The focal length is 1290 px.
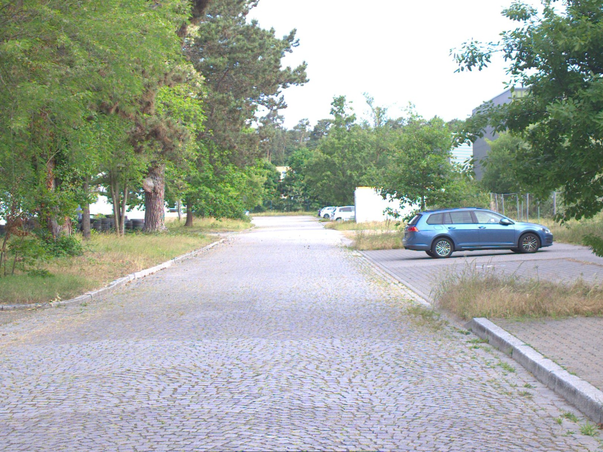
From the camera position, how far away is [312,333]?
15.7 m

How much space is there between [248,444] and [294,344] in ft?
19.8

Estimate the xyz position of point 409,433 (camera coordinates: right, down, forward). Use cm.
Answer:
(74, 142, 888)

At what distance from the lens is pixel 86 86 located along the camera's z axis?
23.6 m

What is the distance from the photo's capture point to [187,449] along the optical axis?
8.23 m

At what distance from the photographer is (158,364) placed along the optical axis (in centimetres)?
1274

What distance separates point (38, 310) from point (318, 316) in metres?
5.59

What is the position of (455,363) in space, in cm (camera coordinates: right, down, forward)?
(152, 135, 1275)

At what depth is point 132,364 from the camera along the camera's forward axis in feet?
41.9

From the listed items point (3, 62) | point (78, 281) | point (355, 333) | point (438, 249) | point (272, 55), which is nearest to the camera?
point (355, 333)

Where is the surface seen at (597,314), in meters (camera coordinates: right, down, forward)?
(3.68, 1.09, 16.12)

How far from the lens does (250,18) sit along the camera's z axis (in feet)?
200

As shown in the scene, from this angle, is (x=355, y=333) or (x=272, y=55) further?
(x=272, y=55)

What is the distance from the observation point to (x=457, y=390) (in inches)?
434

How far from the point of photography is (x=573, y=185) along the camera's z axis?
1954 cm

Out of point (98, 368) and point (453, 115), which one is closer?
point (98, 368)

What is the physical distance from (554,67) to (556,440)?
30.9ft

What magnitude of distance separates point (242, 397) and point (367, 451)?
94.5 inches

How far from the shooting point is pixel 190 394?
35.1 ft

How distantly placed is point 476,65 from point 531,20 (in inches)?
47.9

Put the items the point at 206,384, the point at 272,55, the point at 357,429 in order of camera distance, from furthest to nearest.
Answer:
the point at 272,55, the point at 206,384, the point at 357,429

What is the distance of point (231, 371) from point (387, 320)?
18.8ft

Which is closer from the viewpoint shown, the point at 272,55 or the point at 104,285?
the point at 104,285
